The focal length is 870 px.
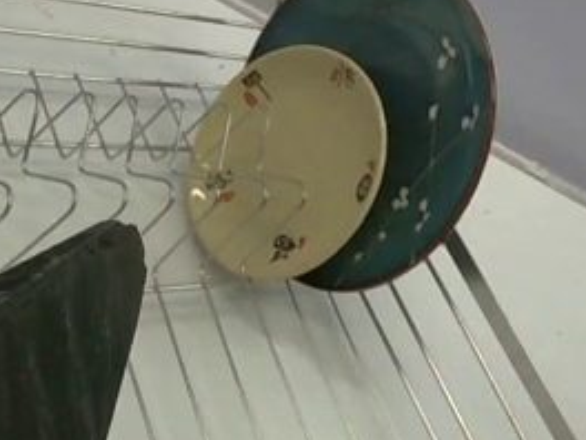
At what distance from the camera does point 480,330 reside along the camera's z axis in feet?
2.181

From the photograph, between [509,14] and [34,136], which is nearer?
[34,136]

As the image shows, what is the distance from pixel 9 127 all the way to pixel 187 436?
0.225 meters

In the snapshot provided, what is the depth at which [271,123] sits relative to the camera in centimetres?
56.6

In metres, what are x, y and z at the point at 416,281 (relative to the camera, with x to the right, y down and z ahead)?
(0.095, 0.046, 0.665)

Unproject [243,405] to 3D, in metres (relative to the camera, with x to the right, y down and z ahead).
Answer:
(-0.027, 0.105, 0.516)

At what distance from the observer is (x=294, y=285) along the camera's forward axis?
59.8 centimetres

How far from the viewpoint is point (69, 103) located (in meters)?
0.603

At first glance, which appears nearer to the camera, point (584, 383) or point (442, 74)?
point (442, 74)

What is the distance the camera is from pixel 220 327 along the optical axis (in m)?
0.542

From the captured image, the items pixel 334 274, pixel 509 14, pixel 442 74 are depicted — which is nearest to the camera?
pixel 442 74

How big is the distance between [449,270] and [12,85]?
0.349 meters

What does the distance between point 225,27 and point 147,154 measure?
0.619 feet

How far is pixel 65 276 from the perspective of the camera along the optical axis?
125 millimetres

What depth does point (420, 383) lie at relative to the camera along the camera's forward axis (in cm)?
60.0

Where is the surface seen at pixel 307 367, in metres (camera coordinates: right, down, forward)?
(0.011, 0.092, 0.558)

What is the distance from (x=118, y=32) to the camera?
26.63 inches

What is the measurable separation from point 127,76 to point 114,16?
66 millimetres

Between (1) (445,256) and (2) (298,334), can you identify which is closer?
(2) (298,334)

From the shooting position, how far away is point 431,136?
0.491 m

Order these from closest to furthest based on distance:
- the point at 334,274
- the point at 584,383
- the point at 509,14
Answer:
the point at 334,274
the point at 584,383
the point at 509,14

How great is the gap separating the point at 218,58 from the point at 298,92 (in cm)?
18.1

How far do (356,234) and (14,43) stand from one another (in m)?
0.277
